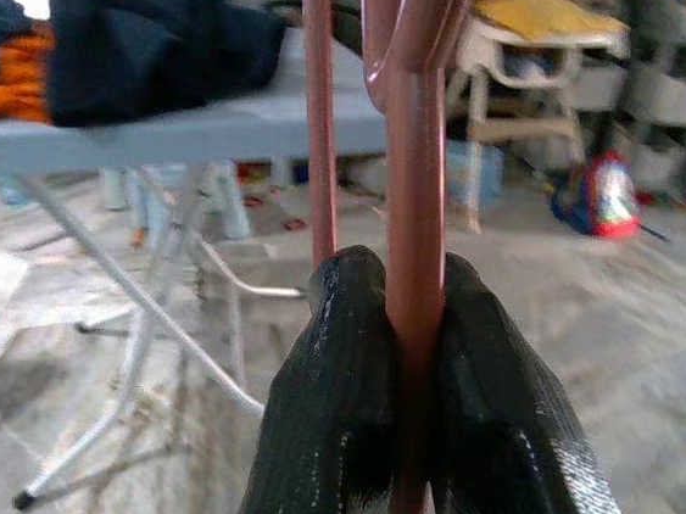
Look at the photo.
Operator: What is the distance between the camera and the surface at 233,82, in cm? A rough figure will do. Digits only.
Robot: 54
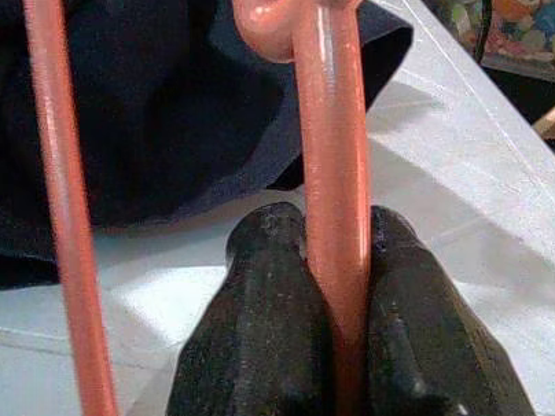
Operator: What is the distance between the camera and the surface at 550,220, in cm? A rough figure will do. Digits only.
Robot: 25
